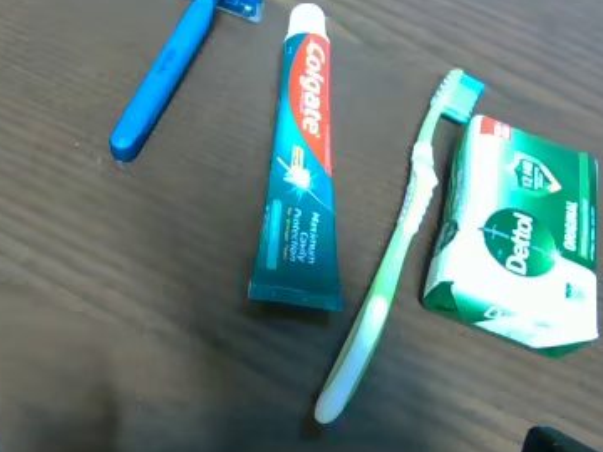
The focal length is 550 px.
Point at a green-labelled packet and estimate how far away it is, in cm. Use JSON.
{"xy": [513, 270], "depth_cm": 18.7}
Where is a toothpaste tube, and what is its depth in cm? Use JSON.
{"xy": [297, 272], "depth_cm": 19.4}
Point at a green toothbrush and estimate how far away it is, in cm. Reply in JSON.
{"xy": [461, 89], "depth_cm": 25.4}
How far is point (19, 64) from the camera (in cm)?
22.9
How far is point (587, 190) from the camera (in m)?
0.209
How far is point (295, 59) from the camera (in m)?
0.231
